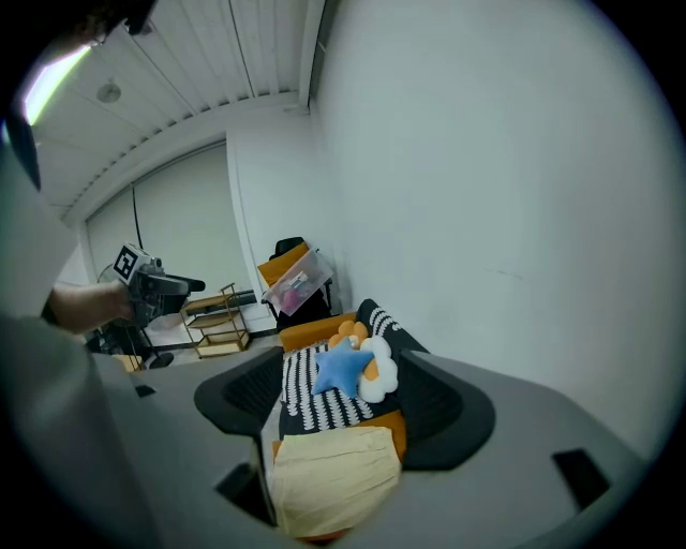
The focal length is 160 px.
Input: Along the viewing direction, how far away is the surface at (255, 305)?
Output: Around 183.5 cm
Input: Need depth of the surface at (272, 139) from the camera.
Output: Around 148.9 cm
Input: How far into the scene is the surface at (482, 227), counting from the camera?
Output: Around 29.2 cm
